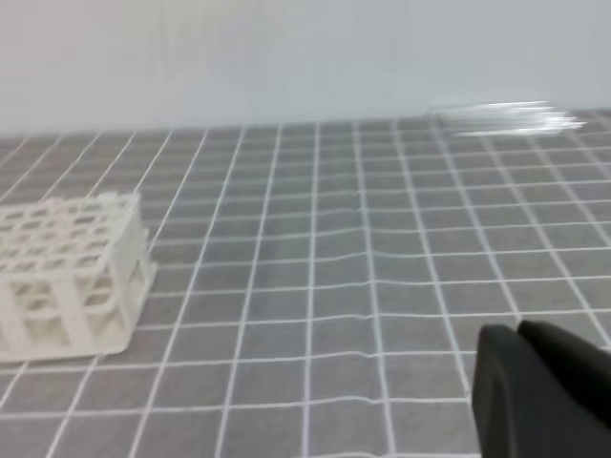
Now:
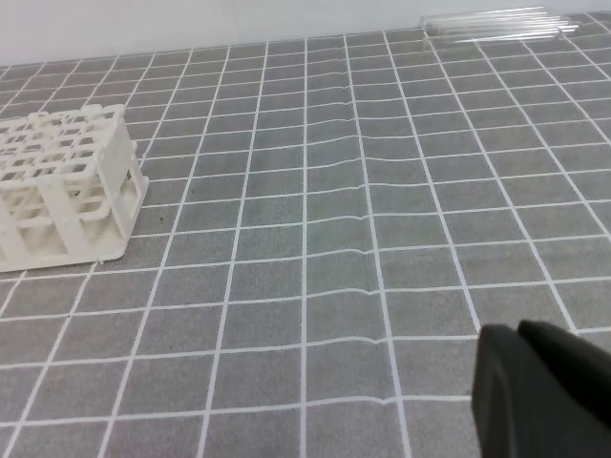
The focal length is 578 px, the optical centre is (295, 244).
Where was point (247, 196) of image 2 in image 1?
[253, 287]
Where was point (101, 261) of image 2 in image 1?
[103, 355]
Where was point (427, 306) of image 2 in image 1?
[431, 422]
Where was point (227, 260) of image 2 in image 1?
[230, 358]
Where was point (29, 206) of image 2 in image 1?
[35, 296]
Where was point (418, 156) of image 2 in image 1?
[424, 253]
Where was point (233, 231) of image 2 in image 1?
[237, 326]
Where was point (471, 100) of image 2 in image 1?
[477, 196]
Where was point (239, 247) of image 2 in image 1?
[242, 344]
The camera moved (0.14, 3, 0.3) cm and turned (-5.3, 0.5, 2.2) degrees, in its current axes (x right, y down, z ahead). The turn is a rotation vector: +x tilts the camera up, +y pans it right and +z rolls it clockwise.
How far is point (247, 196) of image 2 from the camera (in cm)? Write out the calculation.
Same point in image 1: (253, 287)
Lens distortion: small
With the camera's turn undone = (253, 287) rotated by (5.3, -0.5, -2.2) degrees = (249, 235)
Disparity in y = 235 - 196 = 39 px
Pixels from centre = 235 - 244 = -9 px
Depth = (focal length · move down - pixels from centre · move ahead) / disparity = (578 · 3 - (-9) · 0.3) / 39 = (1734 - (-2.7)) / 39 = 1736.7 / 39 = 44.5 cm
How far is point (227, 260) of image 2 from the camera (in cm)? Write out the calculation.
Same point in image 1: (230, 358)
Lens distortion: small
With the camera's turn undone = (230, 358) rotated by (5.3, -0.5, -2.2) degrees = (229, 306)
Disparity in y = 306 - 260 = 46 px
Pixels from centre = 306 - 244 = 62 px
Depth = (focal length · move down - pixels from centre · move ahead) / disparity = (578 · 3 - 62 · 0.3) / 46 = (1734 - 18.6) / 46 = 1715.4 / 46 = 37.3 cm
